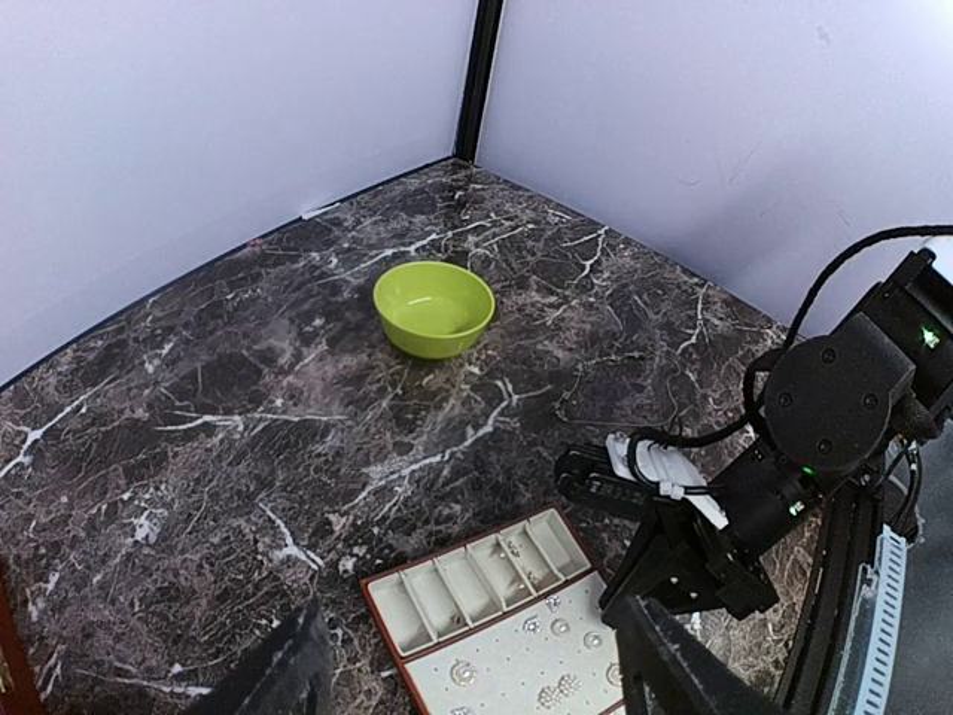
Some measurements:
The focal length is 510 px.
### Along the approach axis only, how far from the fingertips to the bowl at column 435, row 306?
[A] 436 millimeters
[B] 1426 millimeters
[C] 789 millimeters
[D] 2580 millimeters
A

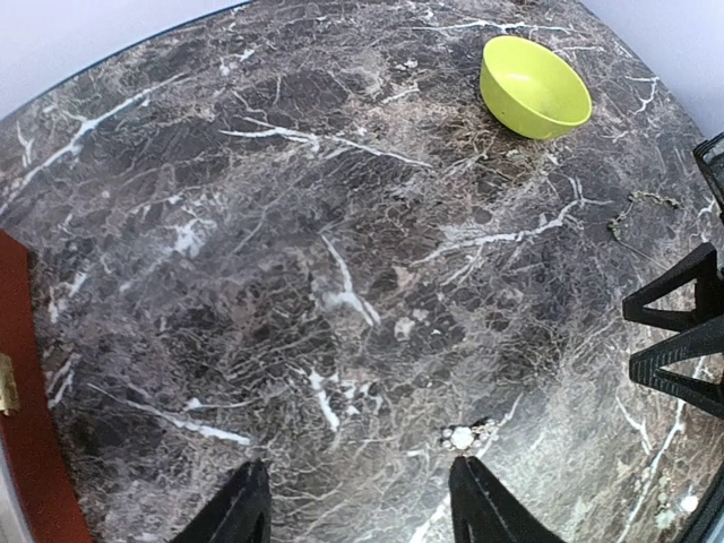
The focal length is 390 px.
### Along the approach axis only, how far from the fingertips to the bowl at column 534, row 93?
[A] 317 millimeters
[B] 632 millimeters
A

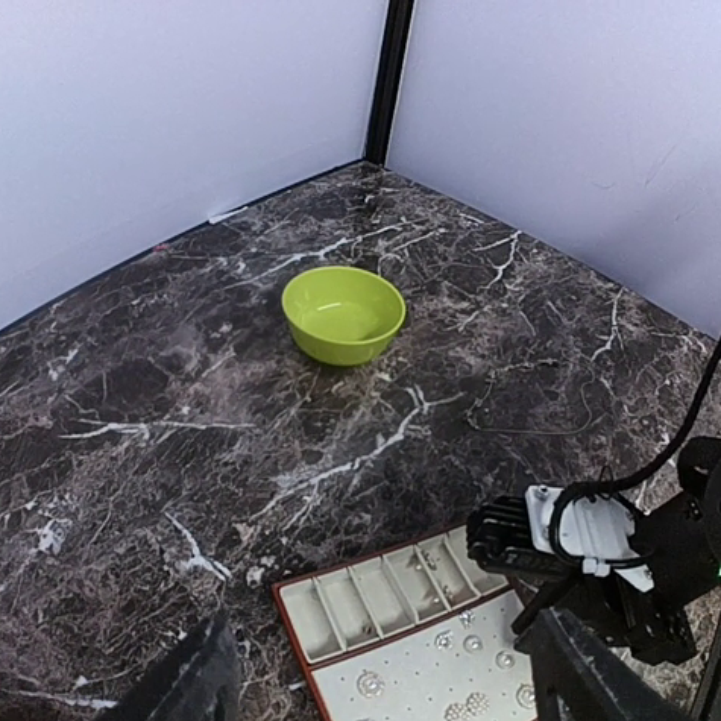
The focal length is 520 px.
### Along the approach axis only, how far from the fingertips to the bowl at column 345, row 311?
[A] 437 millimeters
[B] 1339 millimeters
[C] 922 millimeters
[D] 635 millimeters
A

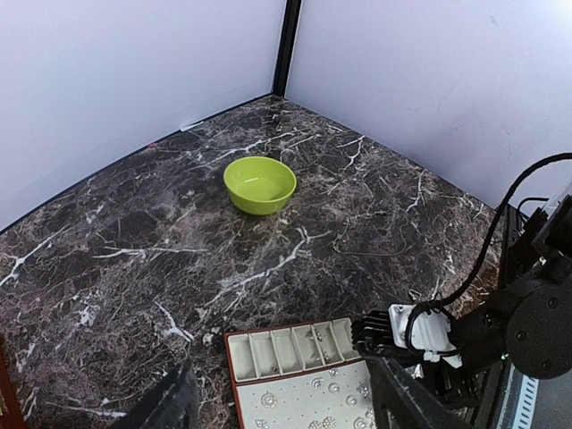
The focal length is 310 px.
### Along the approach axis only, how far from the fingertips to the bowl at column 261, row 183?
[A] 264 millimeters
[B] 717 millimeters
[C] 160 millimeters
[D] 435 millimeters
D

